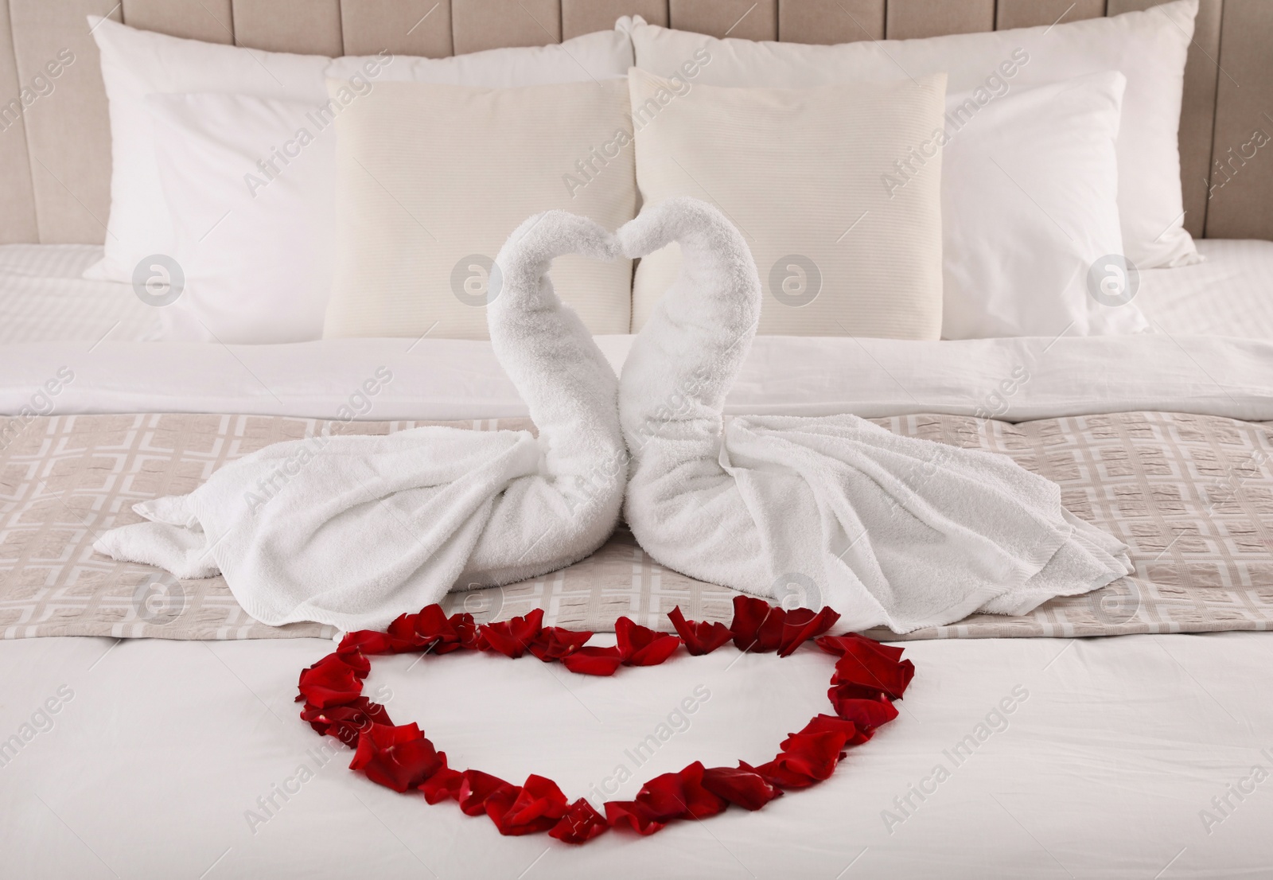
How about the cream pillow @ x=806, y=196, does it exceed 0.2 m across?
yes
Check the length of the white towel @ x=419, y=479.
approximately 0.55 m
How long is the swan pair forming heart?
approximately 1.05 m
